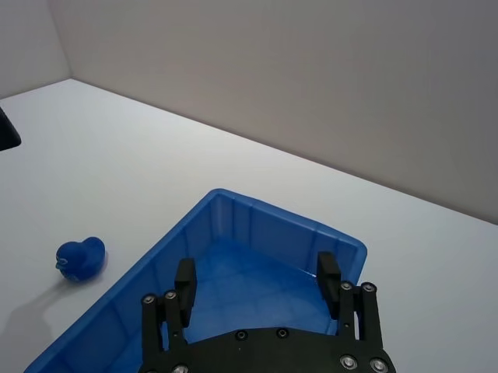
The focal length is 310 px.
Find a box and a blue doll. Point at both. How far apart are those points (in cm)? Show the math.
Box: pixel (257, 228), depth ≈ 34.6 cm
Blue doll: pixel (80, 259), depth ≈ 31.9 cm
Difference across the image ≈ 18.8 cm
Depth difference = 34.6 − 31.9 = 2.7 cm
Total distance = √(difference across the image² + depth difference²) = √(18.8² + 2.7²) = 19.0 cm
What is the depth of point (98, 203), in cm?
43.4
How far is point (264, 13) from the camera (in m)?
0.444
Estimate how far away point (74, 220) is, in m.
0.410
